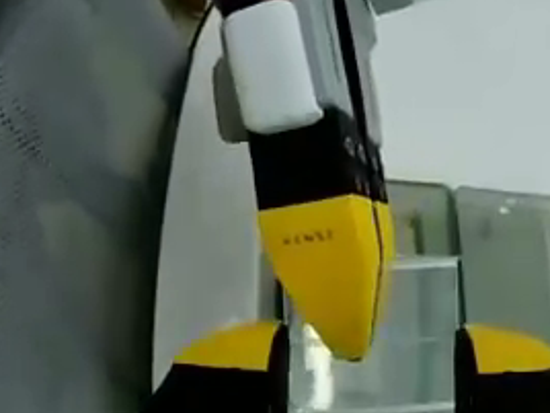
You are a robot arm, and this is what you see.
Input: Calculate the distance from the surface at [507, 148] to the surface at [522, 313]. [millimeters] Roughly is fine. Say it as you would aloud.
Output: one hundred fifty-eight millimetres
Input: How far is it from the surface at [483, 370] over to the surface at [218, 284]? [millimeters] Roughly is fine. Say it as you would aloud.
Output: two hundred thirty-two millimetres
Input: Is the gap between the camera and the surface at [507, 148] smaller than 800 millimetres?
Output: yes
